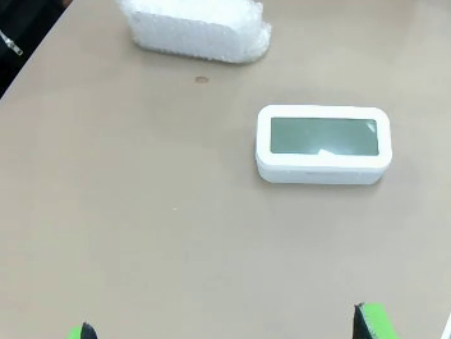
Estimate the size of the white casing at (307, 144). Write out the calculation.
Real size: about 13.6 cm
Endpoints: (256, 144), (390, 144)
Apparent size = 390 - 256 = 134 px
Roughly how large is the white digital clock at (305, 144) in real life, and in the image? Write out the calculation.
Real size: about 13.6 cm
Endpoints: (256, 144), (390, 144)
Apparent size = 390 - 256 = 134 px
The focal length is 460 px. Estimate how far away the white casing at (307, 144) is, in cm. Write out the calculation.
Distance = focal length * real size / apparent size = 460 * 13.6 / 134 = 46.7 cm
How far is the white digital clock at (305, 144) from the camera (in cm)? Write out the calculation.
Distance = focal length * real size / apparent size = 460 * 13.6 / 134 = 46.7 cm
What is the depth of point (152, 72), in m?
0.55
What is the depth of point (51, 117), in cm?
54.9
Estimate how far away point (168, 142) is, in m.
0.52
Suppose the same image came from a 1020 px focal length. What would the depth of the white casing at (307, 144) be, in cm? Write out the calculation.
Distance = focal length * real size / apparent size = 1020 * 13.6 / 134 = 103.5 cm
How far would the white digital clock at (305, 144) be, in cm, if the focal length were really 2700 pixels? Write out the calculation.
Distance = focal length * real size / apparent size = 2700 * 13.6 / 134 = 274.0 cm
